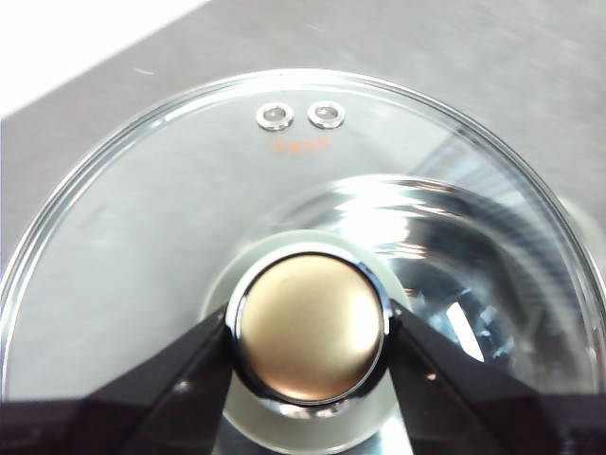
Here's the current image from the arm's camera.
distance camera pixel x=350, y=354 Roughly 0.106 metres from the viewpoint.
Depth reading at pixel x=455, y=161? 0.197 metres from the camera.
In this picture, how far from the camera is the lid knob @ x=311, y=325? Estimated at 0.108 metres.
